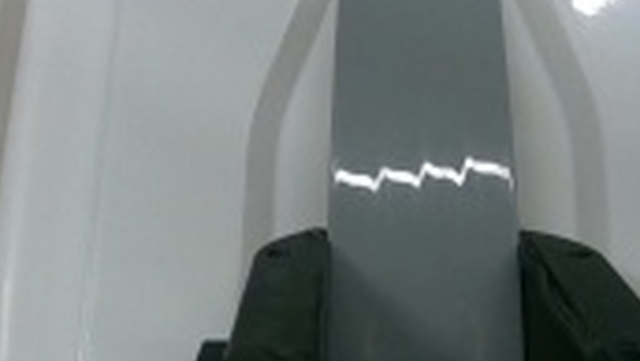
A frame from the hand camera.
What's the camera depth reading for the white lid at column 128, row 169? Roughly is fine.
~17 cm
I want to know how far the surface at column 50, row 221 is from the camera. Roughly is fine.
~17 cm
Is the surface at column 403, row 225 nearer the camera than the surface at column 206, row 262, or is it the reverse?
the surface at column 403, row 225
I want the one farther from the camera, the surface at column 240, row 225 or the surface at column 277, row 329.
the surface at column 240, row 225
